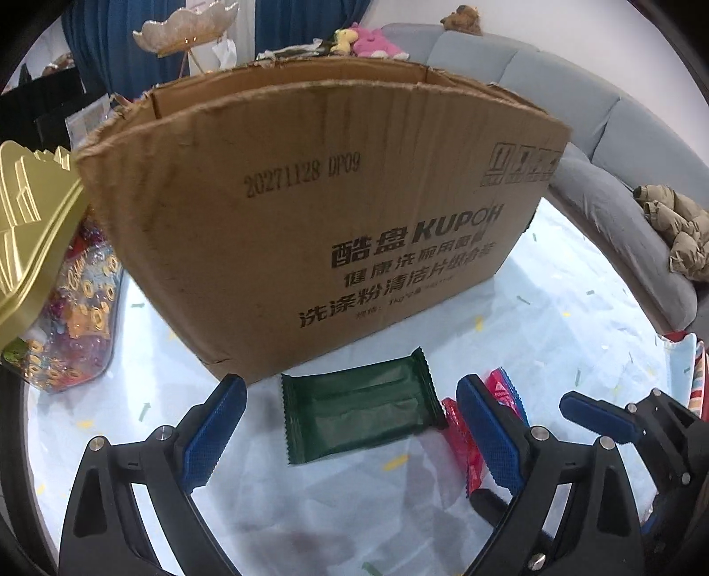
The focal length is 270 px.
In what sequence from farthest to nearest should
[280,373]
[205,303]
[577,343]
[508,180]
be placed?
[577,343] → [280,373] → [508,180] → [205,303]

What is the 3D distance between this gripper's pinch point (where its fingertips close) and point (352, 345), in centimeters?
4.6

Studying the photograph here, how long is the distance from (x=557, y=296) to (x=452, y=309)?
0.130 metres

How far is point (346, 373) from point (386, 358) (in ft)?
0.099

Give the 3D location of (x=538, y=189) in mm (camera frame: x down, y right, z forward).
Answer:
(-72, 120, 134)

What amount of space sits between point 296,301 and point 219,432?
60 millimetres

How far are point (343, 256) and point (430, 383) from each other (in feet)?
0.323

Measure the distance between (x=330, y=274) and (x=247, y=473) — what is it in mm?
120

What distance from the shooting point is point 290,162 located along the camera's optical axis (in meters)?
0.062

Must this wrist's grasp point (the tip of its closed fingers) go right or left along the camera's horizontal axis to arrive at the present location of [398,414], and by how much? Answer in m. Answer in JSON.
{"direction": "right", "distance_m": 0.027}

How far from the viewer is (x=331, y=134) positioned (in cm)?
6.1

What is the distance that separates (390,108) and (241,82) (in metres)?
0.145

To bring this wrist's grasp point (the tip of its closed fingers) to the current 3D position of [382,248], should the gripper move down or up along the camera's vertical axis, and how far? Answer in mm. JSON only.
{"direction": "up", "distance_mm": 56}

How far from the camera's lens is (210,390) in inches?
5.92

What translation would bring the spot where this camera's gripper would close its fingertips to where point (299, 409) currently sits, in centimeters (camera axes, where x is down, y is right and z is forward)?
(2.6, -2.9, 1.2)

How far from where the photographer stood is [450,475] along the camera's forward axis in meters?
0.129

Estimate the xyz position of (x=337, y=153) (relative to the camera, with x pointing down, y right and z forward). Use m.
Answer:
(-0.040, -0.004, 0.066)

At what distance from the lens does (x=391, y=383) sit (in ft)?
0.507

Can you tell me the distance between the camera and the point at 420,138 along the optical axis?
73 millimetres

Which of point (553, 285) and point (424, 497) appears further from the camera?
point (553, 285)

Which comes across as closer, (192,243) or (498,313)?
(192,243)

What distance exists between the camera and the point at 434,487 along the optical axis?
125 mm

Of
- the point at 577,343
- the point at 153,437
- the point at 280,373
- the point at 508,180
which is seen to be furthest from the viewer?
the point at 577,343

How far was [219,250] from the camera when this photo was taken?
0.072 meters

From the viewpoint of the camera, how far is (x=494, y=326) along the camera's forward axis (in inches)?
7.53

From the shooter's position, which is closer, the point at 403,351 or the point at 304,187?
the point at 304,187

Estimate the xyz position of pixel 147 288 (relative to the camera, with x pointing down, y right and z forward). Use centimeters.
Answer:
(-0.4, -6.3, 6.7)
